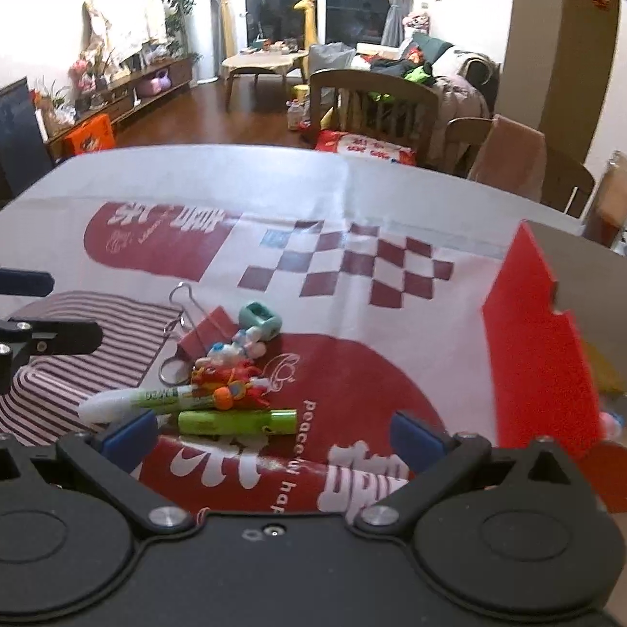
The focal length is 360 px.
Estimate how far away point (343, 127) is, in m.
1.60
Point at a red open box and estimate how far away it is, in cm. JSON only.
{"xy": [538, 357], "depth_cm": 18.9}
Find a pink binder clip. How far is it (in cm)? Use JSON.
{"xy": [201, 332], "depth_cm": 27.3}
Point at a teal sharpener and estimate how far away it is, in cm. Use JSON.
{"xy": [261, 319], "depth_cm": 28.9}
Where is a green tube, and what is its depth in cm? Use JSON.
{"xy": [237, 422], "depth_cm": 23.0}
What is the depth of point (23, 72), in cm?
159.4
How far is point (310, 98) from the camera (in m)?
1.04
